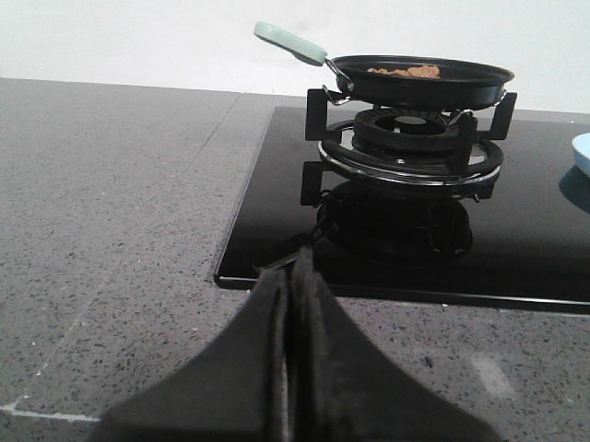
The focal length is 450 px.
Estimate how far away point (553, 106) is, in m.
0.705
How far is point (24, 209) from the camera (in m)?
0.323
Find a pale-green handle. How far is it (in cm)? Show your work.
Location: (288, 41)
Edge pixels: (254, 26), (325, 61)
Size in the image = √((325 − 254)² + (61 − 26)²) = 79 px
Physical size ≈ 6.4 cm
Depth = focal length × physical size ÷ size in the image = 450 × 6.4 ÷ 79 = 36.5 cm
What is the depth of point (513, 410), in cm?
18.6
